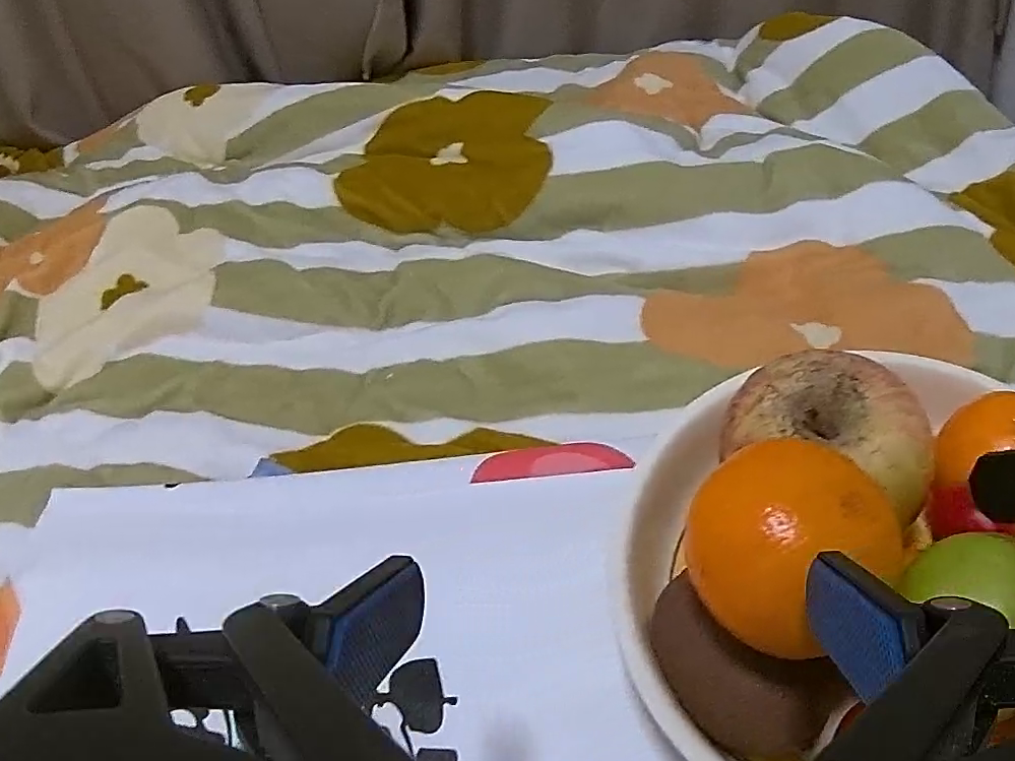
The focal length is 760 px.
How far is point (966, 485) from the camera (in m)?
0.240
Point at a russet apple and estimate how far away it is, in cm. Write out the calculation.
Position in the image: (825, 405)
Edge pixels: (739, 389), (933, 459)
Span in the image = sqrt((933 - 739)^2 + (459 - 389)^2) = 206 px
Physical span: about 6.8 cm
Distance = focal length * physical span / span in the image = 760 * 6.8 / 206 = 25.1 cm
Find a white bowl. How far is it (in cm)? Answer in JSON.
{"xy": [657, 464], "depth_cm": 25.9}
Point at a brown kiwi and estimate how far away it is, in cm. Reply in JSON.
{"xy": [730, 682], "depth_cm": 19.7}
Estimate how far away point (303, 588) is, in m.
0.262
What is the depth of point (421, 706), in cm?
23.0
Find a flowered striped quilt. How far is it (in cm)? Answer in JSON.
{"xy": [422, 260], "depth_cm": 72.8}
